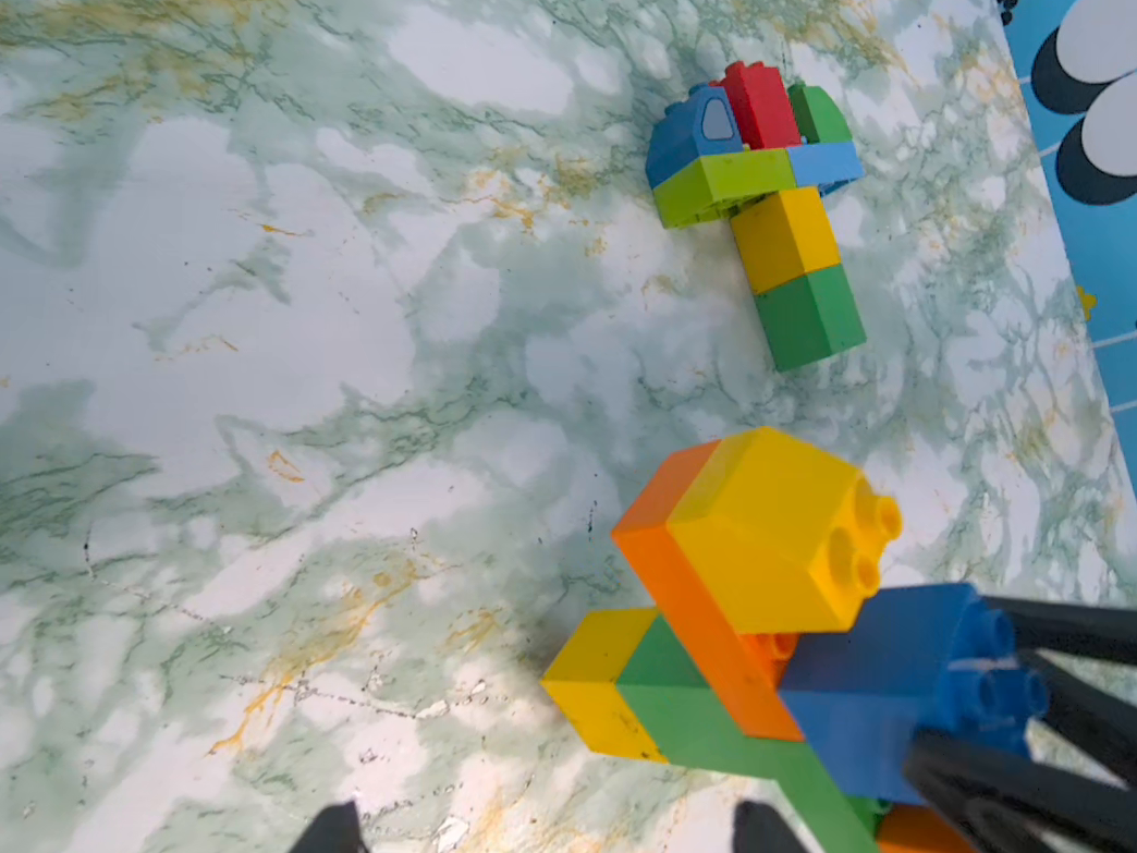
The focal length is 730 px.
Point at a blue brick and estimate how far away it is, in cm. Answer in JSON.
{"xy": [924, 667], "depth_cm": 15.0}
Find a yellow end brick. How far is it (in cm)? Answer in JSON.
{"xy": [785, 231], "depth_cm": 34.4}
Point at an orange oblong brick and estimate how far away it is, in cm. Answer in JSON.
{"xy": [742, 667], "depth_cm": 17.4}
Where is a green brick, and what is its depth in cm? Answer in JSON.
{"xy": [807, 313], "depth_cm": 34.5}
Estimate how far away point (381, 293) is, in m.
0.255
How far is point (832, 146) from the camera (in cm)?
37.6
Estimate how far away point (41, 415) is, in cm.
19.3
